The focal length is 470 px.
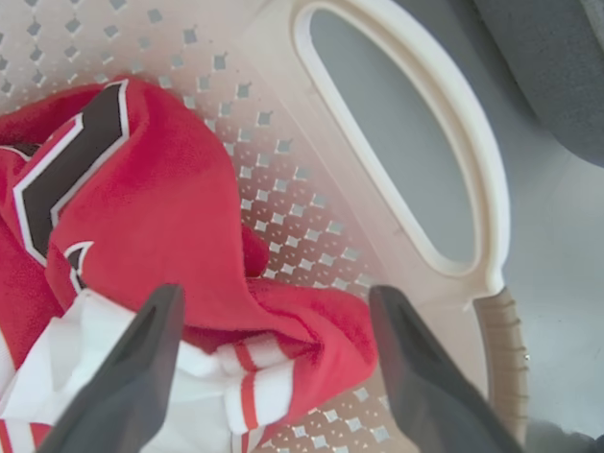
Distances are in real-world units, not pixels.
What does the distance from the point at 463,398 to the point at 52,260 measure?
13.8 cm

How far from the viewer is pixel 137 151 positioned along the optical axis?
0.158 meters

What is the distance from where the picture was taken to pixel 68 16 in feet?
0.485

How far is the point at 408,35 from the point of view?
0.315 feet

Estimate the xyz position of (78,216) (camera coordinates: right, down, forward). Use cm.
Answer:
(-7.4, -0.3, 15.2)

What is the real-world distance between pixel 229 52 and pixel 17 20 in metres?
0.070

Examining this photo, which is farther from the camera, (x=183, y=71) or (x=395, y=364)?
(x=183, y=71)

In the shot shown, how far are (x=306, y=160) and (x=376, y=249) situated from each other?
0.119 feet

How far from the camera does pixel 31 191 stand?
0.159 meters

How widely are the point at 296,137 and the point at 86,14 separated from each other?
7.8 centimetres

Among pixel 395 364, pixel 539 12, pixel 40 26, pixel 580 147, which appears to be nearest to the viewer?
pixel 395 364

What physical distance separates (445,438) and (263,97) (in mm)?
106

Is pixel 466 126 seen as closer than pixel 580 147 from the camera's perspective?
Yes

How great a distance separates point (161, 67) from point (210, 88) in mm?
20

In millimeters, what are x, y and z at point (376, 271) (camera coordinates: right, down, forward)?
(25, 15, 159)

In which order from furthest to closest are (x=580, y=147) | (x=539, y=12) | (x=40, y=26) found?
1. (x=580, y=147)
2. (x=539, y=12)
3. (x=40, y=26)

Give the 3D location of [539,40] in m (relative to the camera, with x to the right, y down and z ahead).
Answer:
(0.148, -0.116, 0.297)

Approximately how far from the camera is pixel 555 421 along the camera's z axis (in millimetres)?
345

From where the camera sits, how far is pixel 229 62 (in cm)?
14.1

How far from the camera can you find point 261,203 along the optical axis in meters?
0.174

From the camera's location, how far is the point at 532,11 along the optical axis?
28.9cm

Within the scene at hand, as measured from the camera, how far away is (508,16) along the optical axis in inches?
11.85
